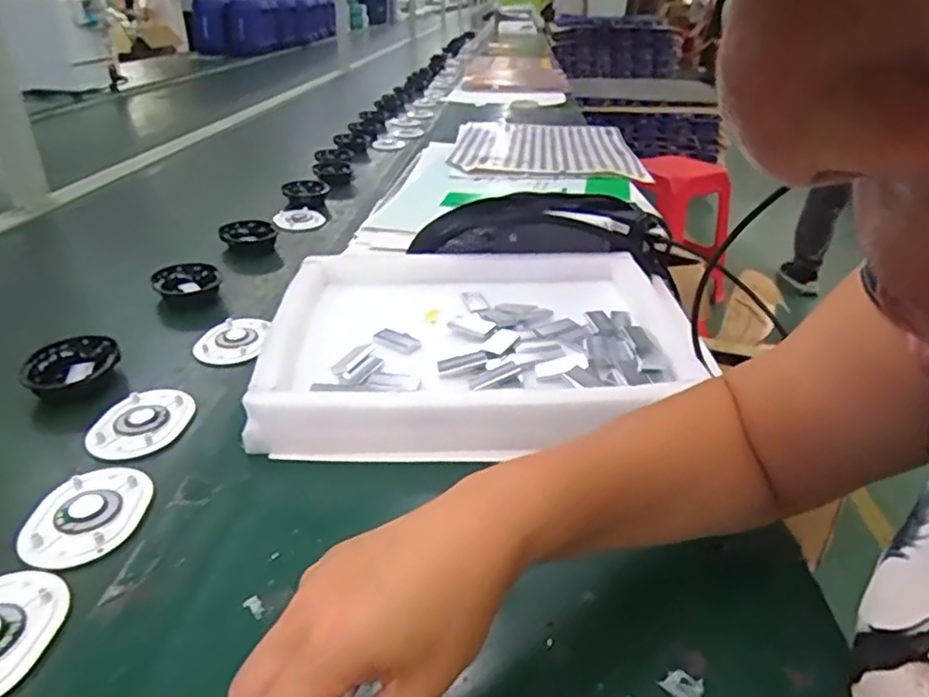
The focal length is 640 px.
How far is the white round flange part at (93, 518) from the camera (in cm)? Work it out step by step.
Edge pixels: (23, 563), (146, 473)
True span ≈ 10.2 cm
Apparent span = √((146 − 23)² + (563 − 473)²) = 152 px
Depth = focal length × true span ÷ apparent span = 640 × 10.2 ÷ 152 = 42.9 cm
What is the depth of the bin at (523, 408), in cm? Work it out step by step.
Edge pixels: (253, 373), (710, 376)
True span ≈ 43.6 cm
Apparent span = √((710 − 253)² + (376 − 373)²) = 457 px
Depth = focal length × true span ÷ apparent span = 640 × 43.6 ÷ 457 = 61.1 cm
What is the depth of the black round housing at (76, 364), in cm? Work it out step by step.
Edge pixels: (19, 381), (120, 352)
True span ≈ 9.4 cm
Apparent span = √((120 − 19)² + (381 − 352)²) = 105 px
Depth = focal length × true span ÷ apparent span = 640 × 9.4 ÷ 105 = 57.3 cm
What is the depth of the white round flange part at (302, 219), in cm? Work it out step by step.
Edge pixels: (273, 223), (325, 216)
True span ≈ 8.0 cm
Apparent span = √((325 − 273)² + (223 − 216)²) = 52 px
Depth = focal length × true span ÷ apparent span = 640 × 8.0 ÷ 52 = 98.5 cm
